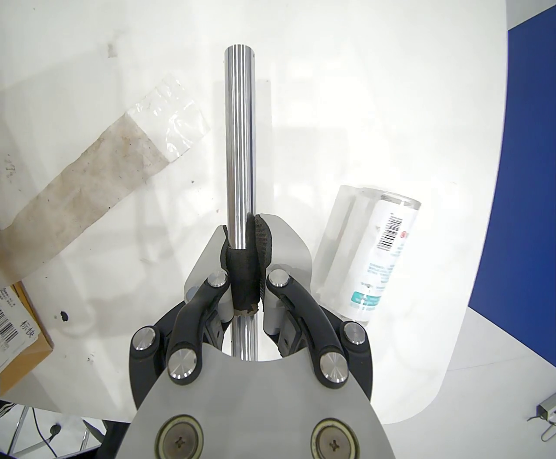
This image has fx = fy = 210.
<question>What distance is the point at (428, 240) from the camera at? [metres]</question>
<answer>Looks like 0.169 m.</answer>
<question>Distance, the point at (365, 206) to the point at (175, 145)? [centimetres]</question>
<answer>I get 14.4 cm.</answer>
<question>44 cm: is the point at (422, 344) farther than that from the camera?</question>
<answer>no</answer>
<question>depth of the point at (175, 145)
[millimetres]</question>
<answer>Looks like 157 mm.</answer>
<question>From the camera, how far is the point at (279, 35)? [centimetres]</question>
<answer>It's 13.9 cm away.</answer>
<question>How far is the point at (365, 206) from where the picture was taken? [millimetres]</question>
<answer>It's about 139 mm away.</answer>
